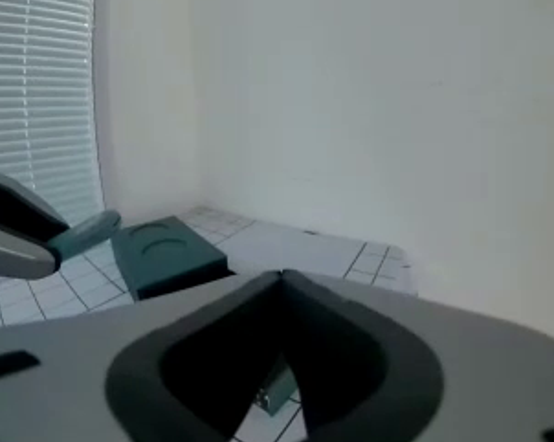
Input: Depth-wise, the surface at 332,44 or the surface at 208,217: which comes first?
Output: The surface at 332,44 is closer to the camera.
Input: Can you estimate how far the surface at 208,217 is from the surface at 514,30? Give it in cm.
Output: Around 82.3 centimeters, point to point.
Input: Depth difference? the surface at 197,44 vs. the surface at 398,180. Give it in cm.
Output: It's 16.3 centimeters deeper.
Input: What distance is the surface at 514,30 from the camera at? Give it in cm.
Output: That's 29.8 centimeters.
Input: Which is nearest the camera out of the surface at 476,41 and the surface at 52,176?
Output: That's the surface at 476,41.
